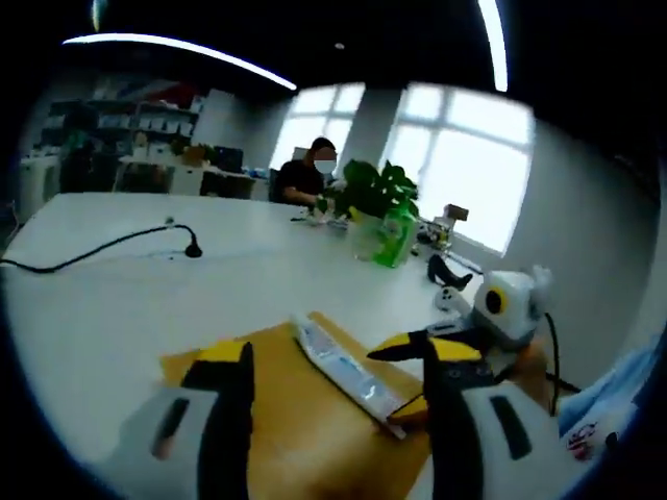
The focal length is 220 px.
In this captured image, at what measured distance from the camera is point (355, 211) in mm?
821

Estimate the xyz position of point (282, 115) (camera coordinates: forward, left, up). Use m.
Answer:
(3.725, 1.140, 2.675)

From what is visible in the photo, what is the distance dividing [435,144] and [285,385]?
2665 mm

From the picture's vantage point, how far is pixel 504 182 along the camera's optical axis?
1.720m

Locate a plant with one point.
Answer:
[378,193]

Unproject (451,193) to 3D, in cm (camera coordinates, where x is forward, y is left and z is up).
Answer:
(209.8, -122.7, 58.7)

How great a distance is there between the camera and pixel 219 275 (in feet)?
1.078

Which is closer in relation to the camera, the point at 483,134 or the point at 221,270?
the point at 221,270

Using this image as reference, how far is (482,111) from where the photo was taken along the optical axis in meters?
1.745

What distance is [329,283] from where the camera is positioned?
448 mm

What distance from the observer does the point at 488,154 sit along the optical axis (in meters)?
1.796

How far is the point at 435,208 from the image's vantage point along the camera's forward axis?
7.293ft

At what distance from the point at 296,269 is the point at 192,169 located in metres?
2.498

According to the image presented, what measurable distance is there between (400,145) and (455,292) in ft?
7.934

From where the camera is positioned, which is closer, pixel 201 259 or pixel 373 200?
pixel 201 259

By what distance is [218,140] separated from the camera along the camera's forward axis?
12.835 ft

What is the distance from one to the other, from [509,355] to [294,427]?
19.8 cm

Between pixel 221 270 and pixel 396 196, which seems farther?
pixel 396 196
